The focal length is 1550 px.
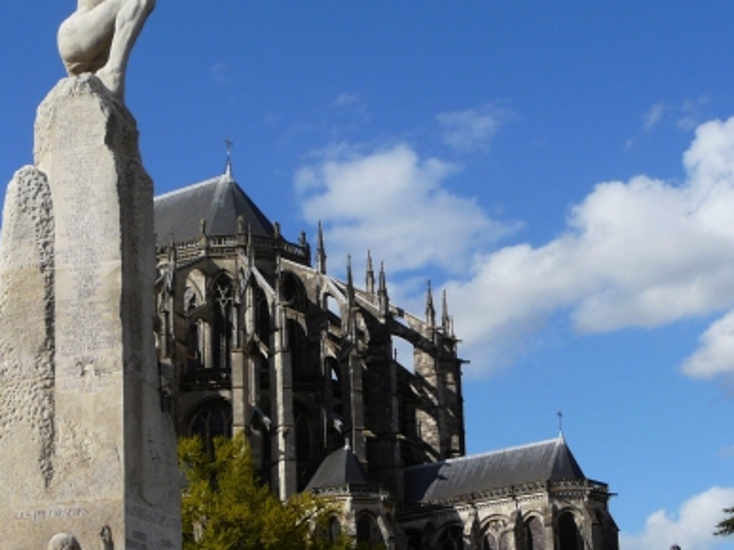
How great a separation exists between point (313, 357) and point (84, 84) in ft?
170

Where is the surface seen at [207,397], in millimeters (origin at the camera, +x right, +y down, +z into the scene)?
(-5967, 4591, 58834)

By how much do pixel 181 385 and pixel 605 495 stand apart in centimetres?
1631

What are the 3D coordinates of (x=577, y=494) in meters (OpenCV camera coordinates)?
(7.53, 7.84, 55.35)

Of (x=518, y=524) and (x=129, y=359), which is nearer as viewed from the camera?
(x=129, y=359)

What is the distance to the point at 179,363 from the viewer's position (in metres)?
56.2

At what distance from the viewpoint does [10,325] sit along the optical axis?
1073 cm

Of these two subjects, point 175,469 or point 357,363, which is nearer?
point 175,469

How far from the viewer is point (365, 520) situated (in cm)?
5480

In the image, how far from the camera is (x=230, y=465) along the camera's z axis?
145ft

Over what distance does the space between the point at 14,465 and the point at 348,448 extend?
46.0 meters

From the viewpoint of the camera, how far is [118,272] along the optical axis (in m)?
10.6

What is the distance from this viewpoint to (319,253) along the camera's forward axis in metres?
66.9

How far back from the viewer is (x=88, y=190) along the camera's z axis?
1080cm

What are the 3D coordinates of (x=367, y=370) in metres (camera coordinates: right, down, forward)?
(0.01, 3.83, 62.30)

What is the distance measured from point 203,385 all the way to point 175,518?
48.4 m

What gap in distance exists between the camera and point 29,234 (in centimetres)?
1081

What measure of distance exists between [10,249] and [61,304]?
0.61m

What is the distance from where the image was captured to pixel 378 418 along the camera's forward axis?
61.1 metres

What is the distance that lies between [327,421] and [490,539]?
26.2 ft

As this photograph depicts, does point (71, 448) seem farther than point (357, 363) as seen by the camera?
No
